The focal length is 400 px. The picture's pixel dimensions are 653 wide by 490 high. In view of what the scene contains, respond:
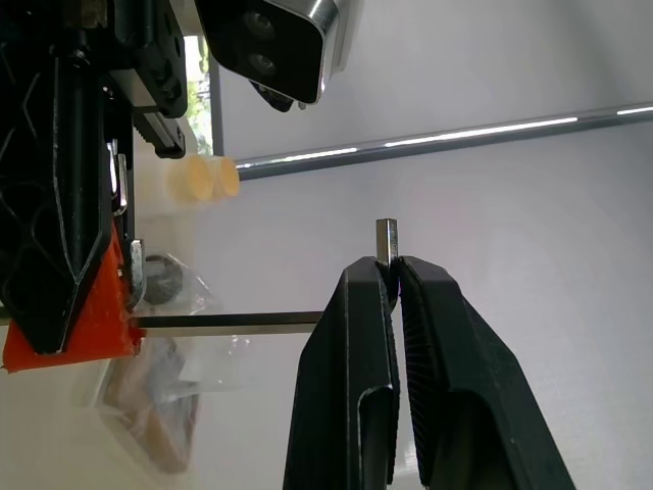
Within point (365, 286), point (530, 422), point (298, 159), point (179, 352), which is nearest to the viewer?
point (530, 422)

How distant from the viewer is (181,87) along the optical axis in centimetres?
12.6

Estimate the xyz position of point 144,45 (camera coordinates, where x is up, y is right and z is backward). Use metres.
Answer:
(0.049, -0.043, -0.096)

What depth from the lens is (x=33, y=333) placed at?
9.0cm

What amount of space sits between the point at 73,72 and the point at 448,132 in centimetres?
86.5

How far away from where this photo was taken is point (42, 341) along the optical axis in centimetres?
9.1

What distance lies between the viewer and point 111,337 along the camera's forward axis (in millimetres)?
102

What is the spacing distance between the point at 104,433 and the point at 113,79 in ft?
1.192

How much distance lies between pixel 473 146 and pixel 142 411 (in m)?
0.789

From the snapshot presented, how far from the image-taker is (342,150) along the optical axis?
867 millimetres

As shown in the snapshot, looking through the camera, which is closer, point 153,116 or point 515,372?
point 515,372

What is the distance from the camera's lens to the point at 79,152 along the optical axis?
91mm

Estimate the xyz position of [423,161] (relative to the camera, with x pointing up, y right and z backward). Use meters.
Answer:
(0.178, 0.220, -0.860)

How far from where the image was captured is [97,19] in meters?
0.091

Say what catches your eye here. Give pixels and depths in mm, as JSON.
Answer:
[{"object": "holder", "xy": [78, 329], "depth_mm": 98}, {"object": "loose hex key", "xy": [229, 323], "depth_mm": 105}]

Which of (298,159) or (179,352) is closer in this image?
(179,352)

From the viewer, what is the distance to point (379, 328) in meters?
0.069

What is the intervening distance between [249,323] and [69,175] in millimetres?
55
